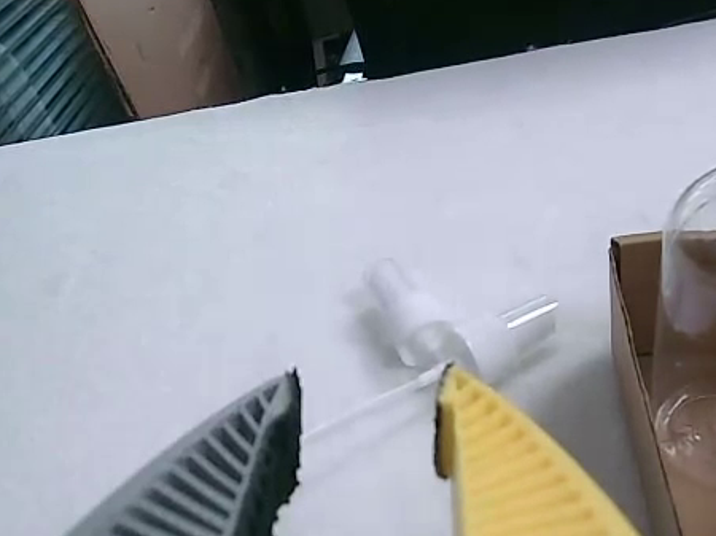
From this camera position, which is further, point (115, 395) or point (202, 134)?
point (202, 134)

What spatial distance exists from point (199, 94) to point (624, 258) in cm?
117.8

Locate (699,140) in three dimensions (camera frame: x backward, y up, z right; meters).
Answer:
(-0.350, 0.062, 0.166)

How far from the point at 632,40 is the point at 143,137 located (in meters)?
0.320

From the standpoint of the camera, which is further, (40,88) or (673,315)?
(40,88)

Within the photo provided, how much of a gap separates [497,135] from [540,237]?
0.292 feet

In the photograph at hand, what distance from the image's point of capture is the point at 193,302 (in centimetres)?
34.5

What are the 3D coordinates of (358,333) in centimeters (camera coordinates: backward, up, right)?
(-30.6, -2.8, 0.0)

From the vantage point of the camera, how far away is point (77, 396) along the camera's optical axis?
12.39 inches

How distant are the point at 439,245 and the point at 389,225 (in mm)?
33

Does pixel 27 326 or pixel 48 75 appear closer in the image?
pixel 27 326

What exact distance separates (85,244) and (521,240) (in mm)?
240

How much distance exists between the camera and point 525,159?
0.370 m

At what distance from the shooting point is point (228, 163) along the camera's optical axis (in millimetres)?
435

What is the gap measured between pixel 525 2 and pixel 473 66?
166mm

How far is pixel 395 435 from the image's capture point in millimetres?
264

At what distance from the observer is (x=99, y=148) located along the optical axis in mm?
487

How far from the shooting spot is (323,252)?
13.85 inches

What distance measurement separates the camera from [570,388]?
0.859ft

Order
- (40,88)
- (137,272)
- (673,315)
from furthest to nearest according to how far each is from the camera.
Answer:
1. (40,88)
2. (137,272)
3. (673,315)

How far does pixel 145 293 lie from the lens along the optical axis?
358mm

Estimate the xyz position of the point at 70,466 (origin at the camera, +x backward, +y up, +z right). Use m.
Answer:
(-0.287, -0.078, -0.113)

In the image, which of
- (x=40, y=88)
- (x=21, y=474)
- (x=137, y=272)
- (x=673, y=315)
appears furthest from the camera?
(x=40, y=88)
